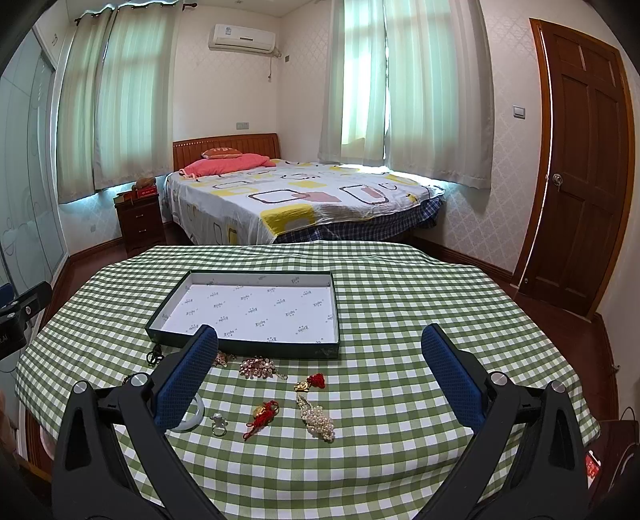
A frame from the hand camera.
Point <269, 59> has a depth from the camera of 7.9 ft.
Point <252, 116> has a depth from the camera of 8.6 ft.
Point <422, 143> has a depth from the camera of 5.1 ft.
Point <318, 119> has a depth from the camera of 7.7 ft.
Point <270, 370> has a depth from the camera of 1.0 ft.
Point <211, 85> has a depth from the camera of 6.9 ft.
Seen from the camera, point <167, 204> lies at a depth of 6.9 ft.
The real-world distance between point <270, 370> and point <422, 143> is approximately 5.9 ft.
